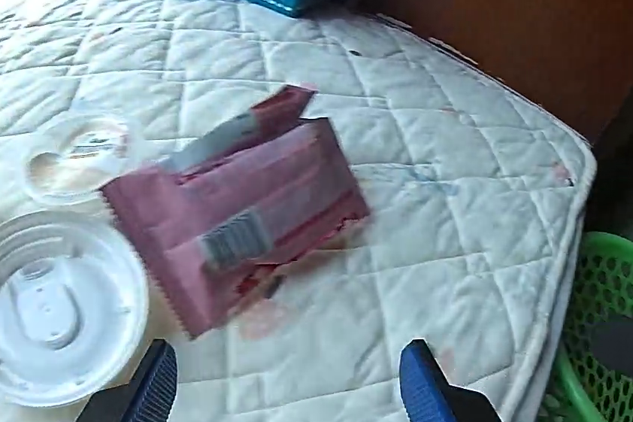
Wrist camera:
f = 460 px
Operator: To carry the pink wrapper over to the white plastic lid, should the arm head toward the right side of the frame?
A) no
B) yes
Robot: A) no
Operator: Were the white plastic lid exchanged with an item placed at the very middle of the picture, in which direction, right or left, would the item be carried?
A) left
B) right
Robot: A) left
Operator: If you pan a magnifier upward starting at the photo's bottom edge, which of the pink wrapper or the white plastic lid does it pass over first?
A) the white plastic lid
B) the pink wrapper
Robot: A) the white plastic lid
